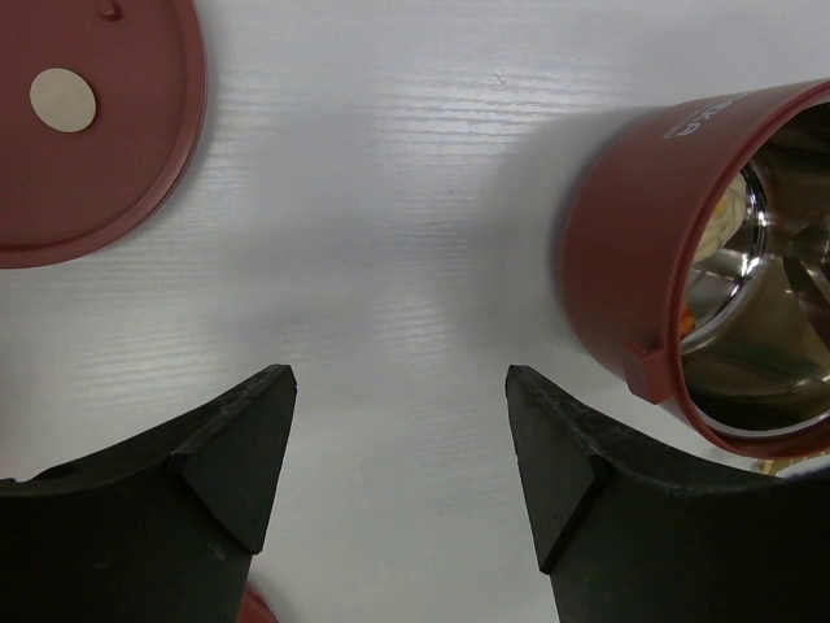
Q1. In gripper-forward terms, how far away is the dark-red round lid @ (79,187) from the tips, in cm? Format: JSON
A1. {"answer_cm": 7.5}

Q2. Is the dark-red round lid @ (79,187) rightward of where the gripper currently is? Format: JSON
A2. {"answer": false}

